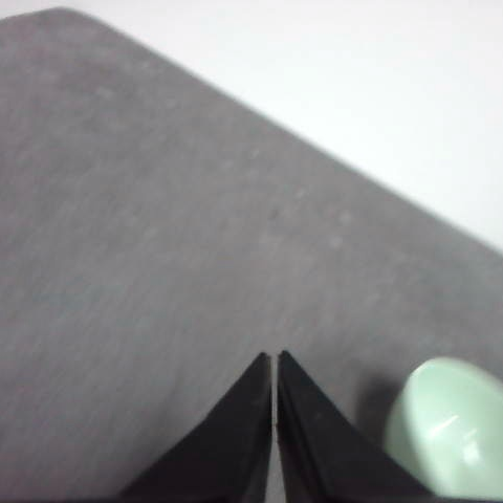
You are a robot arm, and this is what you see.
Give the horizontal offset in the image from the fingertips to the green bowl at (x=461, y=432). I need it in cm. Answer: 13.2 cm to the right
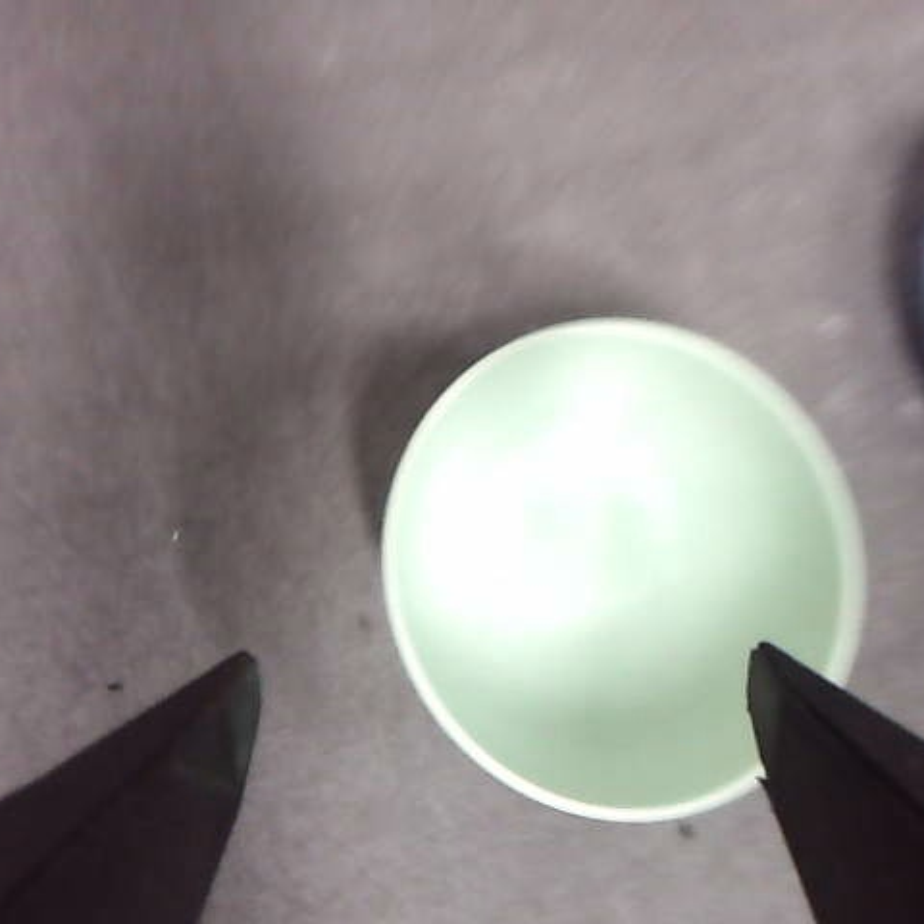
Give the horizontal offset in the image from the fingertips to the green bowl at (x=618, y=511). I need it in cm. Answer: 3.6 cm to the right
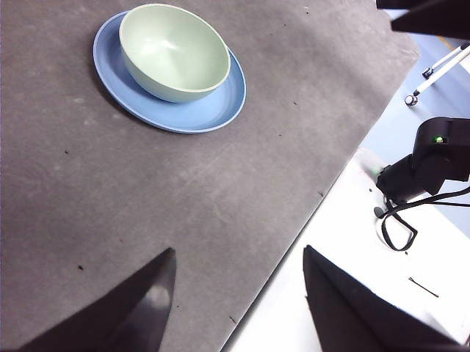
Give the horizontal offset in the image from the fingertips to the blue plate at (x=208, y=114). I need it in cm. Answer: 4.5 cm to the left
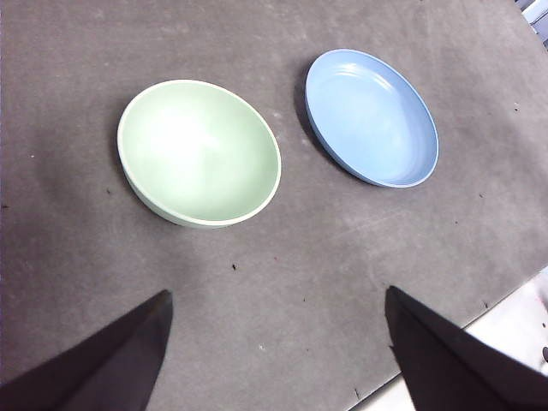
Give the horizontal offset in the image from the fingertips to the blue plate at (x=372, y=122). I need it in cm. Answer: 11.9 cm to the right
